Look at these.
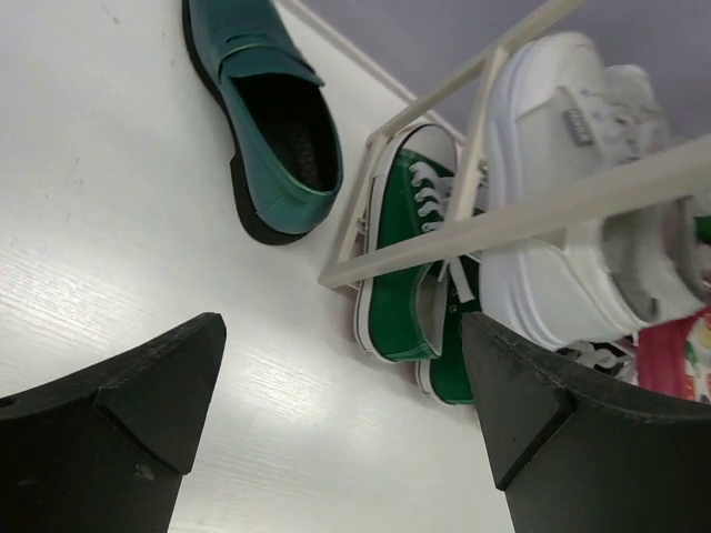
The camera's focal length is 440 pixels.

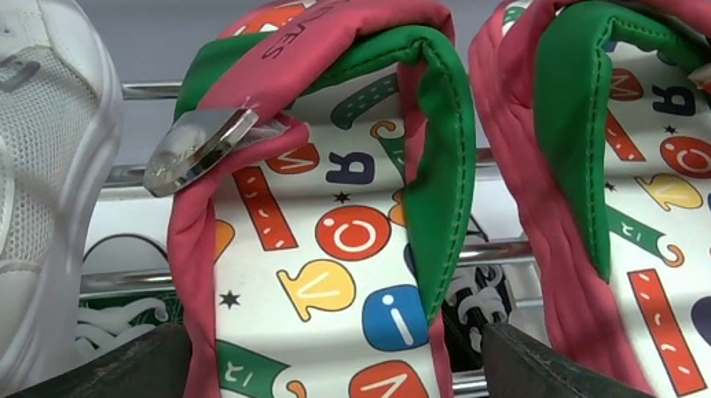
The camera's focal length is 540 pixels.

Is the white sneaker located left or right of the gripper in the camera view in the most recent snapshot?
left
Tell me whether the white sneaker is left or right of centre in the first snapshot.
right
